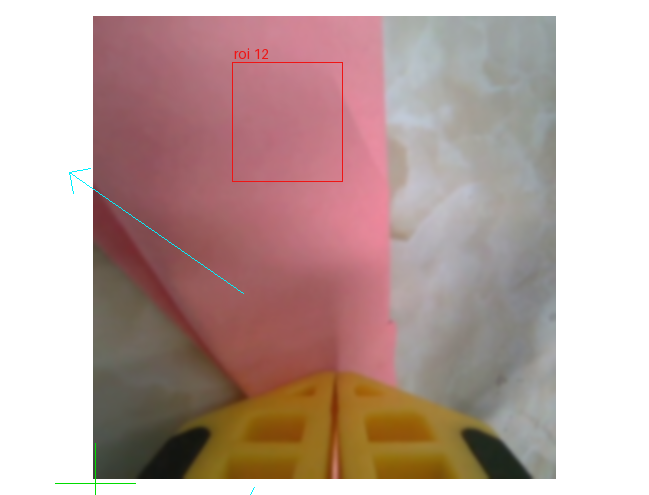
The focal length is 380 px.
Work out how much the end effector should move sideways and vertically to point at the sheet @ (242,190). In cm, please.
1.7 cm to the left, 5.2 cm up
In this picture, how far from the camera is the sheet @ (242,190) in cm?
6.8 cm
